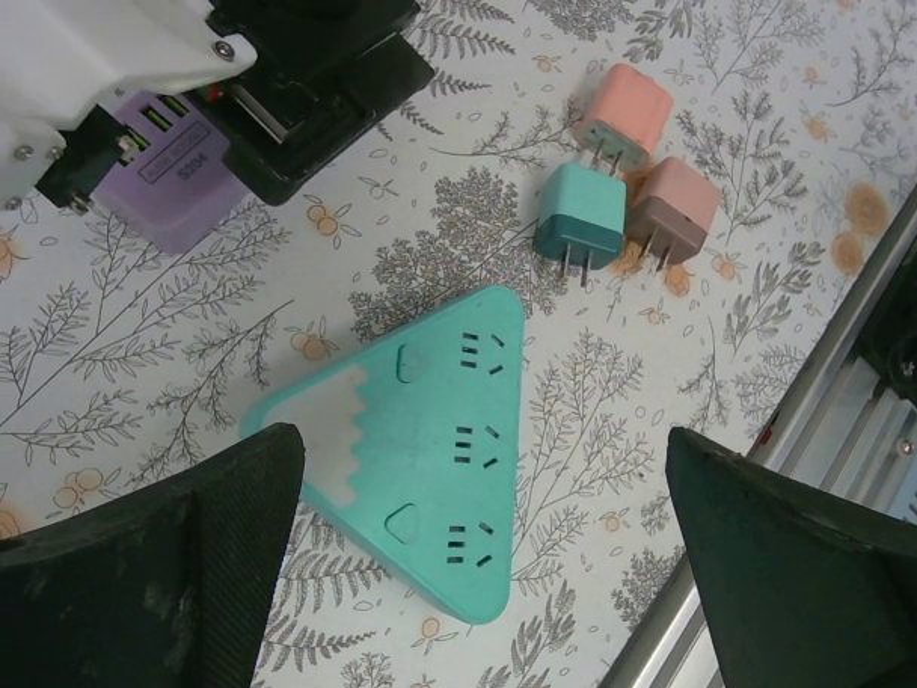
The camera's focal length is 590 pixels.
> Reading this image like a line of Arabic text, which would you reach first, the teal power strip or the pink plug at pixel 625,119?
the pink plug
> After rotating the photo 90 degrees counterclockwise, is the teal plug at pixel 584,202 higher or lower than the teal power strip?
higher
